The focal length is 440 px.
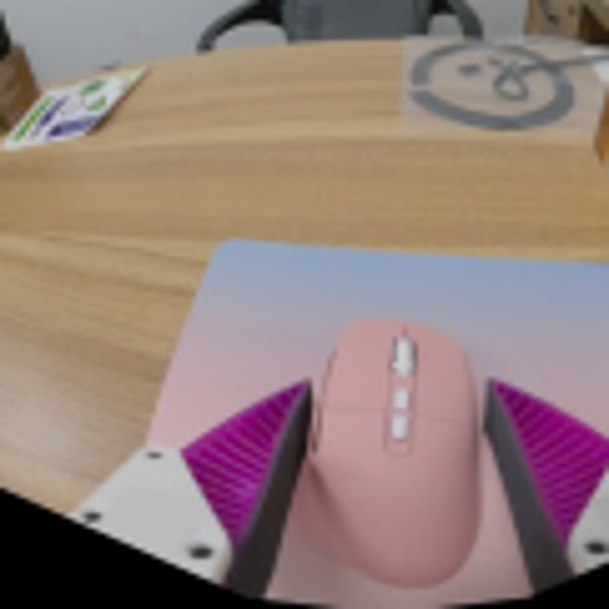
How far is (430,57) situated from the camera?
374 mm

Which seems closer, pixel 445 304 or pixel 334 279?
pixel 445 304

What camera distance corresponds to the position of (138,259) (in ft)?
0.962

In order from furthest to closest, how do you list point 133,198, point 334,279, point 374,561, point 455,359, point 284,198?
point 133,198
point 284,198
point 334,279
point 455,359
point 374,561

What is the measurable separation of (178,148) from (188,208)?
3.35 inches

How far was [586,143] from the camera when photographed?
10.87 inches

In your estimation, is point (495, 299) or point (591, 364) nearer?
point (591, 364)

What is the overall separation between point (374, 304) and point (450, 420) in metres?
0.089

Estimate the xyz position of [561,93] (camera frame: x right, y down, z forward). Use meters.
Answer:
(0.227, -0.184, 0.312)

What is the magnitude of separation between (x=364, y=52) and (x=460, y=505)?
425mm

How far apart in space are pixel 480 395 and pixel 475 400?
20mm

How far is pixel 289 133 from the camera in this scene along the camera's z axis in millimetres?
341

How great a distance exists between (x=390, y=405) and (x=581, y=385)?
0.341 ft

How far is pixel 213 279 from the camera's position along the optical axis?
0.264 metres

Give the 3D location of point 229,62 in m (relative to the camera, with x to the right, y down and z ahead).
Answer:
(-0.096, -0.264, 0.440)

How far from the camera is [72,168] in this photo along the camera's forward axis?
37.9cm

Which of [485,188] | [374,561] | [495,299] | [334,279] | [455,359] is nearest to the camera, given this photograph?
[374,561]

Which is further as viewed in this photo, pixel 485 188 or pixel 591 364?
pixel 485 188

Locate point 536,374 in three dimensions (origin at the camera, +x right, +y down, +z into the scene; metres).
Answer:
(0.110, 0.039, 0.194)

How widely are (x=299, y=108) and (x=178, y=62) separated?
0.734ft

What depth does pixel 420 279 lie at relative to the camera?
0.238m

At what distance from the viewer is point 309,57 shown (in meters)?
0.415

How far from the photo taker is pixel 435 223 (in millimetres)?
263
